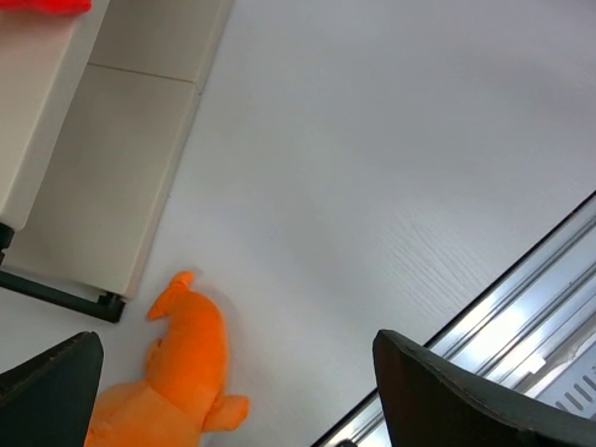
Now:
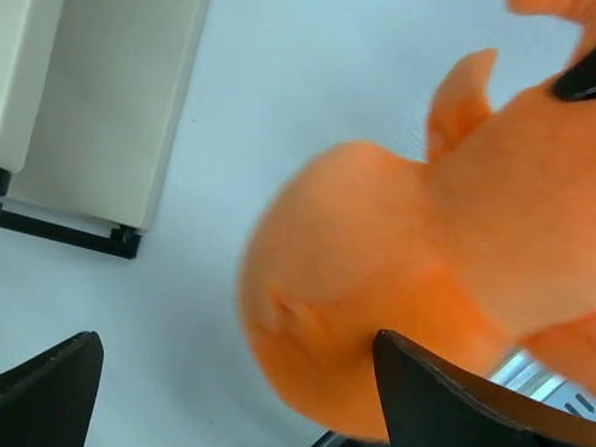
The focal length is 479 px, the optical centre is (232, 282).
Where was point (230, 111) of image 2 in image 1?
[208, 201]
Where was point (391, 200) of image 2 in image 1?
moved
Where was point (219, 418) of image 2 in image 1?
out of view
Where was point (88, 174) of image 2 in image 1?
[83, 247]
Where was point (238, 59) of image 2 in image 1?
[218, 160]
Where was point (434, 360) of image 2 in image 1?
on the gripper
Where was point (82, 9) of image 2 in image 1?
[92, 117]
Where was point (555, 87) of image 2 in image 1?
moved
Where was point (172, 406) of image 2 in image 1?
out of view
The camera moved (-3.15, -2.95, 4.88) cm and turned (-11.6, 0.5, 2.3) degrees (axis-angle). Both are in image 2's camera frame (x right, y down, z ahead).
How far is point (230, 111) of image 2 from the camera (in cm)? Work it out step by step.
In image 1: (208, 201)
Lens distortion: small
Without the rotation = (208, 201) rotated by (11.6, -0.5, -2.3) degrees = (197, 97)
Parallax in x = 197 - 230 = -33 px
Pixels from centre = 197 - 232 = -35 px
Depth = (focal length * move right - pixels from centre * move ahead) / parallax = (479 * (-3.15) - (-35) * 4.88) / (-33) = (-1508.85 - (-170.8)) / (-33) = -1338.05 / (-33) = 40.5 cm
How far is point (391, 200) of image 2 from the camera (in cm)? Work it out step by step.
In image 1: it moved, so can't triangulate
Depth ~ 16.1 cm
